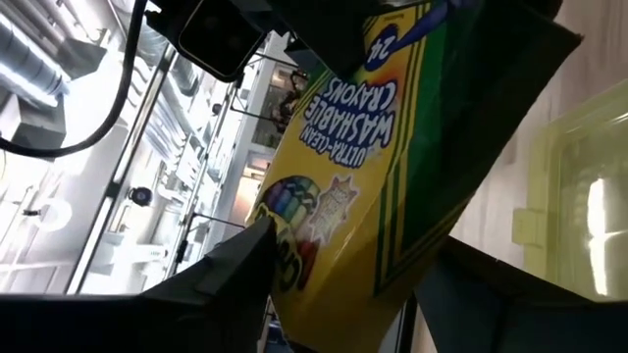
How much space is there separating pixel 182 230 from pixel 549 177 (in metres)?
4.250

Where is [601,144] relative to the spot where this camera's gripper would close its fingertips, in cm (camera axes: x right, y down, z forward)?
(25.6, -5.1, 18.3)

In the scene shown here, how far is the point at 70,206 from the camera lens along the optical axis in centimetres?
264.9

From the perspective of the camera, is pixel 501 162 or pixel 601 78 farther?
pixel 501 162

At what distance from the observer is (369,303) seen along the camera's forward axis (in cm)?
7.5

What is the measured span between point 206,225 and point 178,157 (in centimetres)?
92.7

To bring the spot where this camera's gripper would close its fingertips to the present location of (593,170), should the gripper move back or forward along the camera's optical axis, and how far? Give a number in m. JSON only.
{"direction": "forward", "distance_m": 0.185}

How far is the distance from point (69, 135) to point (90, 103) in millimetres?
333

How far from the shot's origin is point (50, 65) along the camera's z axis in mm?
2021

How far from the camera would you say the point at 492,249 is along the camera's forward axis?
1.304 feet

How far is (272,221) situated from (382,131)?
0.046m

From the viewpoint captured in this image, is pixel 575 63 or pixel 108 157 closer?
pixel 575 63

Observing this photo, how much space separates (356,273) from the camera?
74 millimetres

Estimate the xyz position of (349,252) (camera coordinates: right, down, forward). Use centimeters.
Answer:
(0.8, 1.7, 7.4)

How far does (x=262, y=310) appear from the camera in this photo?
8.7 cm

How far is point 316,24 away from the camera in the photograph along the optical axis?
0.351 feet

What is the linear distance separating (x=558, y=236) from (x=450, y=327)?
314mm

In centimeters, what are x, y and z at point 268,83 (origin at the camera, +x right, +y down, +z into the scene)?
(-61.9, -123.4, 410.4)

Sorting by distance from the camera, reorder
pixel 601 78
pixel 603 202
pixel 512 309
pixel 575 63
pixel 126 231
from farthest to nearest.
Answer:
pixel 126 231
pixel 575 63
pixel 601 78
pixel 603 202
pixel 512 309

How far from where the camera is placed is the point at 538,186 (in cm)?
35.2

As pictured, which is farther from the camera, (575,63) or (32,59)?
(32,59)

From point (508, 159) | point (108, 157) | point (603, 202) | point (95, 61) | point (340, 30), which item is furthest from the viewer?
point (108, 157)

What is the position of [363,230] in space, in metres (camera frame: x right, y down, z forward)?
(0.011, 0.012, 0.073)

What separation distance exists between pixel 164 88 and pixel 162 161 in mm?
832

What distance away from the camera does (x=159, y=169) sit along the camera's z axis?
3.662 metres

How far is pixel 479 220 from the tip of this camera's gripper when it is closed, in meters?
0.393

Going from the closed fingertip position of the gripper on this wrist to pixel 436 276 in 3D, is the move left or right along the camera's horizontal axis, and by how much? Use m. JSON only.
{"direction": "right", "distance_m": 0.021}
